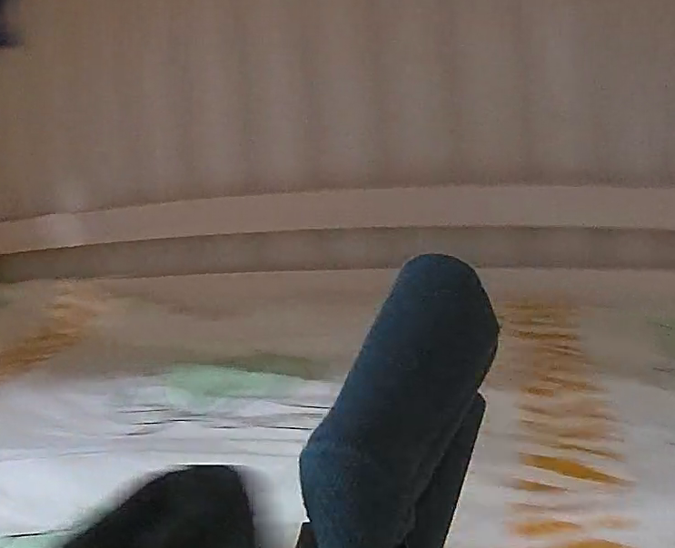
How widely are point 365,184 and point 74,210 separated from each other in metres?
0.60

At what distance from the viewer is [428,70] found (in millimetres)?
1096

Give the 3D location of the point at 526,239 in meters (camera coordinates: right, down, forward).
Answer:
(0.311, -0.063, 1.093)

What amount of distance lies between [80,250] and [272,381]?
2.233 feet

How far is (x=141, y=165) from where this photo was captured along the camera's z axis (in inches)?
49.88

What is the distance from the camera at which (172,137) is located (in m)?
1.24

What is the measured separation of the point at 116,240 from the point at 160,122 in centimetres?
24.4

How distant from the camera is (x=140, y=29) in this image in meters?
1.22

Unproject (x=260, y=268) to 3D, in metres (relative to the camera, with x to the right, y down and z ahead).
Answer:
(-0.140, -0.012, 1.234)

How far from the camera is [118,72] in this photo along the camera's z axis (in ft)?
4.10

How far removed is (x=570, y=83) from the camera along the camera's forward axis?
1.04 meters

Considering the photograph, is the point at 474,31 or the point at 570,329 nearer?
the point at 570,329

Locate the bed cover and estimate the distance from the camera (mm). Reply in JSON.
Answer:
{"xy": [663, 441], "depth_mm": 594}

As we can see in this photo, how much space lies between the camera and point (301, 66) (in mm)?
1154

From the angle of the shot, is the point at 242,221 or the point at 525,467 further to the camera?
the point at 242,221

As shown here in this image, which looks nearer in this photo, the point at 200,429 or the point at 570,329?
the point at 200,429

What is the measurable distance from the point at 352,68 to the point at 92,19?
0.56 m

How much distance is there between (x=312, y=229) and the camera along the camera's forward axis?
3.920 feet

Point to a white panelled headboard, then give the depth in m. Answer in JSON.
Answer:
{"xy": [389, 88], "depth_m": 1.120}
